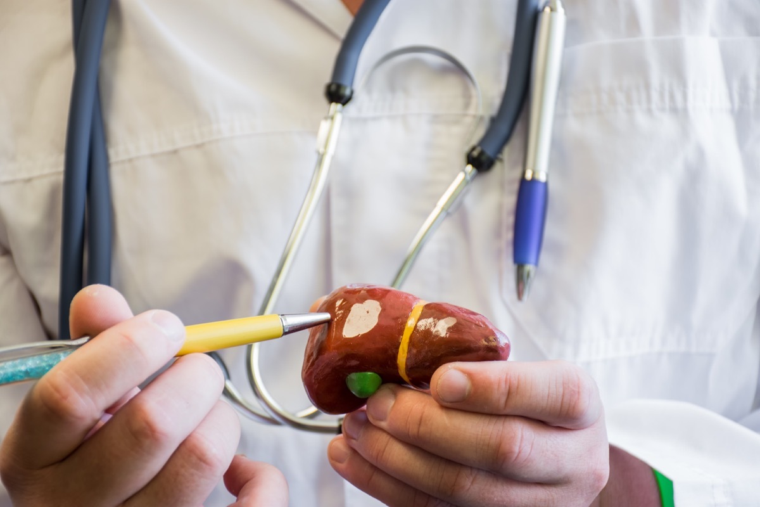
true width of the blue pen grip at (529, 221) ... 1.3 centimeters.
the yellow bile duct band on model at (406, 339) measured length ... 2.8 centimeters.
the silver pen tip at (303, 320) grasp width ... 0.6 centimeters.
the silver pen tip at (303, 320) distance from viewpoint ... 32.2 centimeters.
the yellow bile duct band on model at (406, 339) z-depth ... 32.4 centimeters.
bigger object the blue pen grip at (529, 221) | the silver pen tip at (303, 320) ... The blue pen grip.
